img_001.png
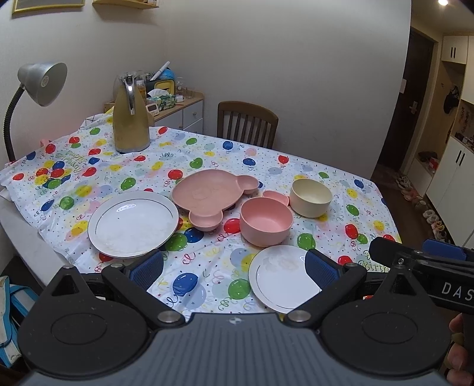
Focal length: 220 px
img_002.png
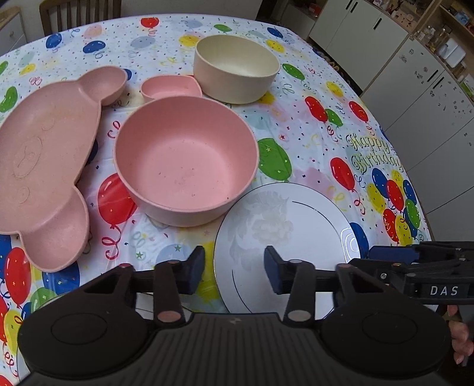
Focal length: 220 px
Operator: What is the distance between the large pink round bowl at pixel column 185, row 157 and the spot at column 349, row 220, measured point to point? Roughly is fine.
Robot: 8 inches.
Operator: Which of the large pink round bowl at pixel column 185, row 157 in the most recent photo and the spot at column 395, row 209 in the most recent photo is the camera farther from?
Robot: The spot at column 395, row 209 in the most recent photo.
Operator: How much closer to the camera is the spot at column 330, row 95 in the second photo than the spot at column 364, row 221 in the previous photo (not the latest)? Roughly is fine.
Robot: 8 inches.
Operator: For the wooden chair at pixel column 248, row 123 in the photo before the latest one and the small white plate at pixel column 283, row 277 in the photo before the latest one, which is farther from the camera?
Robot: The wooden chair.
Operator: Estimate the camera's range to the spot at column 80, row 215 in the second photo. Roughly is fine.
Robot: 6 inches.
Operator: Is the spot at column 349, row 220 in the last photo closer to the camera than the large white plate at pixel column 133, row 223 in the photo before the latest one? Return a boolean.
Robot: True
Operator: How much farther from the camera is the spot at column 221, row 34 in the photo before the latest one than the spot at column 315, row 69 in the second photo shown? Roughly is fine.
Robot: 30 inches.
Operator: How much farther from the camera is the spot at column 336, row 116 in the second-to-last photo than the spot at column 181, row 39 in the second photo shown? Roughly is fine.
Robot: 37 inches.
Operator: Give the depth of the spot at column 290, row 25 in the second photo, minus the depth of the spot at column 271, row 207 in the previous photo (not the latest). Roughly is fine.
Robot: 64 inches.
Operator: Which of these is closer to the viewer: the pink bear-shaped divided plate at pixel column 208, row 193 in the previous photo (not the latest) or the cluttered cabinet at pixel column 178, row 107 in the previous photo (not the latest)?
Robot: The pink bear-shaped divided plate.
